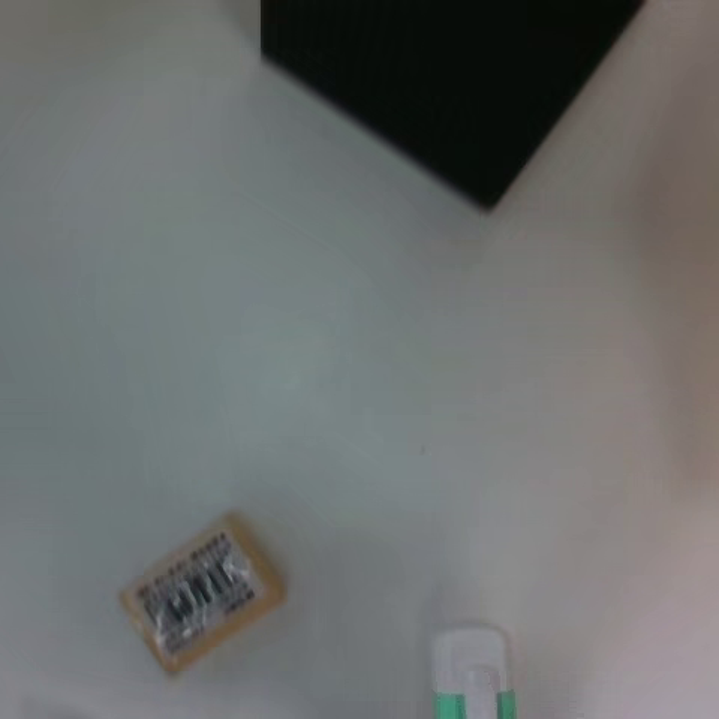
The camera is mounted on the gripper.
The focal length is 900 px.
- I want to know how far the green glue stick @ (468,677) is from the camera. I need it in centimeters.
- 20 centimeters
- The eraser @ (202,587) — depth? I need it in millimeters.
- 204 millimeters
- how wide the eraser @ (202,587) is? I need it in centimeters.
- 2 centimeters
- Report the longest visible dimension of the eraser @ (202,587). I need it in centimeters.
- 3 centimeters
